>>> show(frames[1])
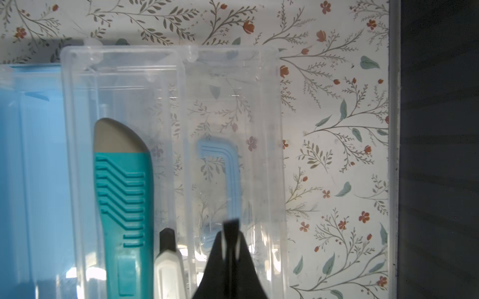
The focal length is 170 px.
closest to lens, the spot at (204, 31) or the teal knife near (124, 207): teal knife near (124, 207)
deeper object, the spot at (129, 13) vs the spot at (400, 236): spot at (400, 236)
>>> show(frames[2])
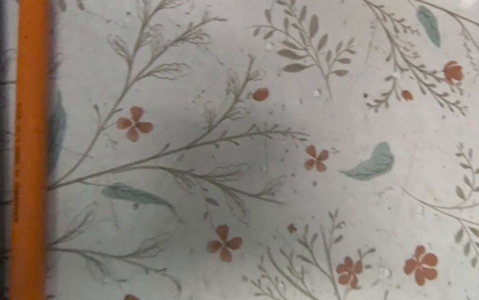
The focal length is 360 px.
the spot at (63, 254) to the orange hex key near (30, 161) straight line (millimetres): 38
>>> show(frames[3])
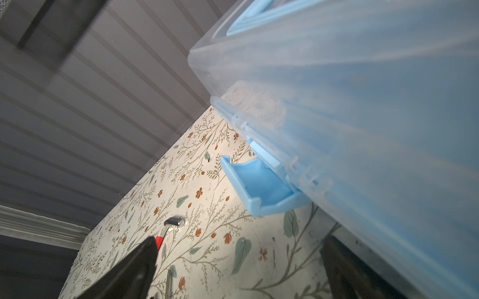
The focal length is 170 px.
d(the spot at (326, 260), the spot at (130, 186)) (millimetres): 625
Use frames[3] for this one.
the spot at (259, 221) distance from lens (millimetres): 175
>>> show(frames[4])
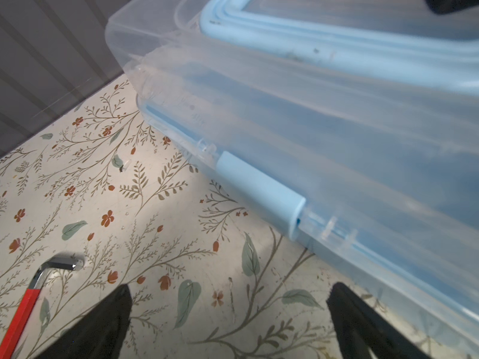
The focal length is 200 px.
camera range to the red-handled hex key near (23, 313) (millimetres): 180
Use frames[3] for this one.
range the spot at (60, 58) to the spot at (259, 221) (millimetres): 502
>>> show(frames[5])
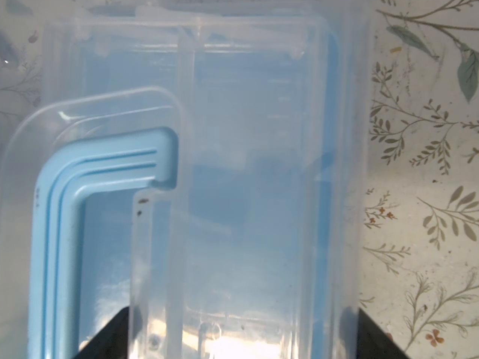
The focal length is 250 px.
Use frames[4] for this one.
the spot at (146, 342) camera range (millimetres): 154
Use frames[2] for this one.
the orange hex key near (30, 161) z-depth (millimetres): 149
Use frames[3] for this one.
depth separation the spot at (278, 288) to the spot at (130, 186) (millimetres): 424
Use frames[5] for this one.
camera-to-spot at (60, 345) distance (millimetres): 96
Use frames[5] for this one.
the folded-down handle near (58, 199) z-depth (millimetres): 93
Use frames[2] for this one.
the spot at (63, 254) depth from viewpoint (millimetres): 156
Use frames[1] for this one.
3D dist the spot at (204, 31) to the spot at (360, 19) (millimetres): 228
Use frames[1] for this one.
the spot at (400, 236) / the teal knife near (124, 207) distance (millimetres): 428
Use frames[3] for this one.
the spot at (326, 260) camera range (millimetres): 90
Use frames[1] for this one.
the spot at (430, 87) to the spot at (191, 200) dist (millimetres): 389
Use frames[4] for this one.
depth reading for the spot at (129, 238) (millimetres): 198
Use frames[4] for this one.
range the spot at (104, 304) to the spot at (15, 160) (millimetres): 384
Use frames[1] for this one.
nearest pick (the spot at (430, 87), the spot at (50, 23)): spot at (50, 23)
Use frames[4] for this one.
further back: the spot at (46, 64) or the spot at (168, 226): spot at (46, 64)
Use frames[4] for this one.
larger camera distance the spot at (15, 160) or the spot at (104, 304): spot at (15, 160)
